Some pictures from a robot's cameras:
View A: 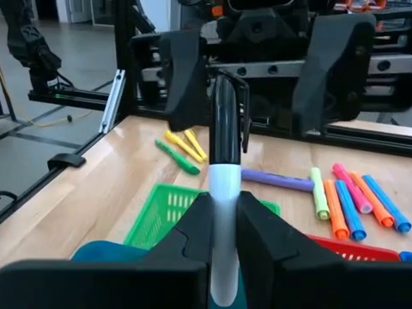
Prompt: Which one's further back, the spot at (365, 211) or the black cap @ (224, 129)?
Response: The spot at (365, 211).

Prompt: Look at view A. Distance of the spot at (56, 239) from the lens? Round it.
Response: ~13 inches.

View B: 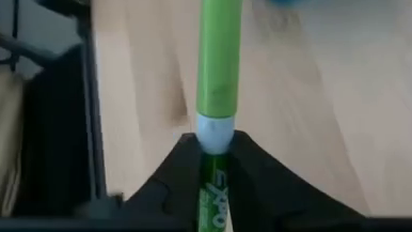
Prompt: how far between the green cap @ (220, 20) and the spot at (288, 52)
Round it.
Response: ~6 inches.

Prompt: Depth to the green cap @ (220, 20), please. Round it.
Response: ~3 inches.

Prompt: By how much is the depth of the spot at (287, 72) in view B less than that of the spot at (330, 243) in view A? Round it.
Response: 3 inches.

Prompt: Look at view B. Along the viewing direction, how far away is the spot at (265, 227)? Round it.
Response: ~3 inches.

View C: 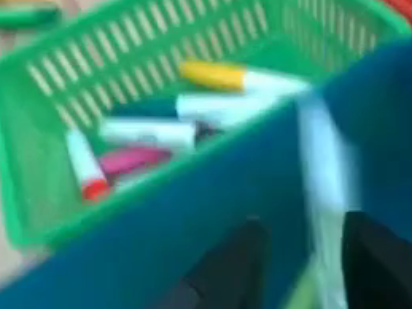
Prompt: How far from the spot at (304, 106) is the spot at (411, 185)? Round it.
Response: ~3 inches.

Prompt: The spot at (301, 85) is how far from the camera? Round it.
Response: ~9 inches.

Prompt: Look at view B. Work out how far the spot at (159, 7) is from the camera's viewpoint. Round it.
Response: ~11 inches.

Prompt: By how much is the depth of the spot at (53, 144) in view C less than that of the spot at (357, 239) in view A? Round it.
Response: 5 inches.

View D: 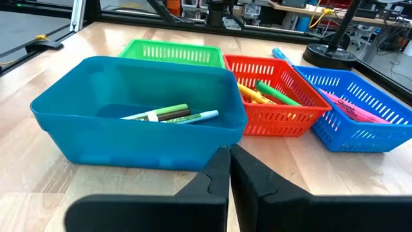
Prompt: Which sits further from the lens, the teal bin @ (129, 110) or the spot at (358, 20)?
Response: The spot at (358, 20).

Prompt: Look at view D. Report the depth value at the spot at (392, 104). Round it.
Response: ~11 inches.

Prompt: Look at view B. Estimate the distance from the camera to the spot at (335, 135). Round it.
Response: ~8 inches.

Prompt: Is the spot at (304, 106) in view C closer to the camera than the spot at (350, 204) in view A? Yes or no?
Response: Yes.

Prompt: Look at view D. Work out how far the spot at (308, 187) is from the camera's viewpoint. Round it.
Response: ~9 inches.

